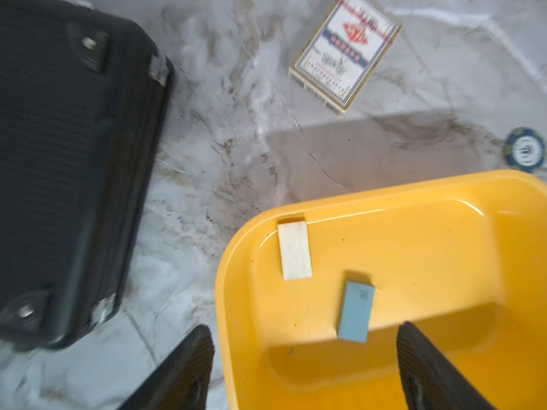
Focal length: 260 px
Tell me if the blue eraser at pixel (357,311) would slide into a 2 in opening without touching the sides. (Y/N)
Y.
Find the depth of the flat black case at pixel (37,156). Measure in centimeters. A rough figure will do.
16 cm.
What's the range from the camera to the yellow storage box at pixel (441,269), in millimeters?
232 mm.
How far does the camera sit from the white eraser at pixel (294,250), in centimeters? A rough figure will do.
22 cm.
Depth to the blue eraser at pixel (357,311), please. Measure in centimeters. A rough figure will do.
22 cm.
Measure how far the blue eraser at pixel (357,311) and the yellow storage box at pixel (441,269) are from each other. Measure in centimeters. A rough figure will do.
8 cm.
